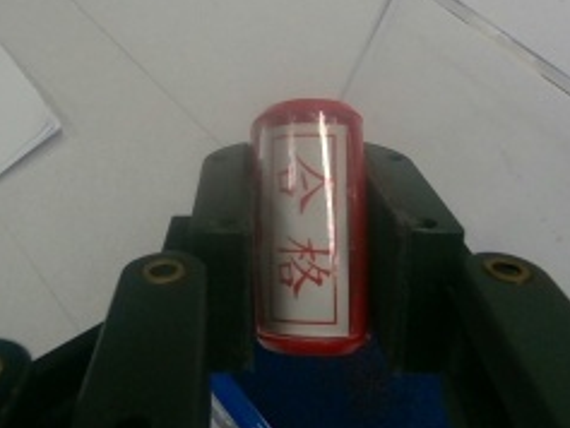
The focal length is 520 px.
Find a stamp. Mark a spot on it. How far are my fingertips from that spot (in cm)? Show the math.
Where the fingertips would meet: at (297, 188), depth ~ 11.2 cm
Stamp: at (306, 224), depth ~ 8.8 cm
Ahead = object depth - fingertip depth = 8.8 - 11.2 = -2.4 cm
Right of the fingertips ~ 0.0 cm
Down from the fingertips ~ 0.5 cm
Distance = sqrt(ahead**2 + right**2 + down**2) = sqrt((-2.4)**2 + 0.0**2 + 0.5**2) = 2.5 cm
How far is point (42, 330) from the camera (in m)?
0.199
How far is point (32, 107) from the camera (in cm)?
24.3
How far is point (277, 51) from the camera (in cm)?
25.6
